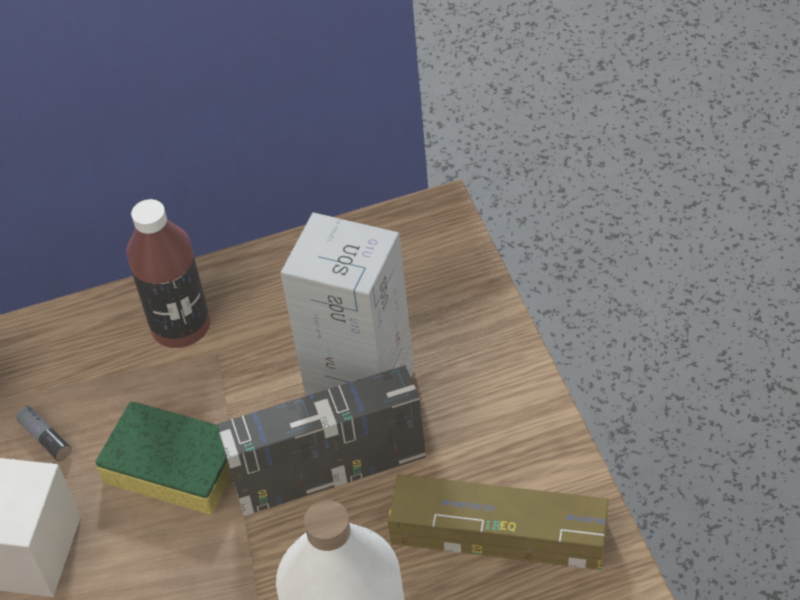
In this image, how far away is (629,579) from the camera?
4.459ft

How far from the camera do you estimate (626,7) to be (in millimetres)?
2978

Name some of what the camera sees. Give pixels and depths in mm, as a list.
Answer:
- bottle (166, 278): 1475 mm

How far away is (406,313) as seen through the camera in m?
1.443

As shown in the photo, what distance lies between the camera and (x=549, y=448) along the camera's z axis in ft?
4.756

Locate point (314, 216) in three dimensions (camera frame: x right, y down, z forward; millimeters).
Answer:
(-75, -73, 1380)

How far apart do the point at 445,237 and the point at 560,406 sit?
24.1 cm

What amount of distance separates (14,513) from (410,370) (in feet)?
1.281

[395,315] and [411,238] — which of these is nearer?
[395,315]

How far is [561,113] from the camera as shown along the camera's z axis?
2812mm

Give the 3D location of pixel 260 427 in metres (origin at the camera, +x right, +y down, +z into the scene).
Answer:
(-0.121, 0.110, 1.368)

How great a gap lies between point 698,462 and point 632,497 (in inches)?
4.57

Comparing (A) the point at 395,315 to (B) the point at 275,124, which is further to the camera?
(B) the point at 275,124

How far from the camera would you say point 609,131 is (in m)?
2.775

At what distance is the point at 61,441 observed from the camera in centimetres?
147.0

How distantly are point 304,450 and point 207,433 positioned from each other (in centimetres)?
11.3

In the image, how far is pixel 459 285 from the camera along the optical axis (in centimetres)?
158.0

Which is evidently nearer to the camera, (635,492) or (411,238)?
(411,238)
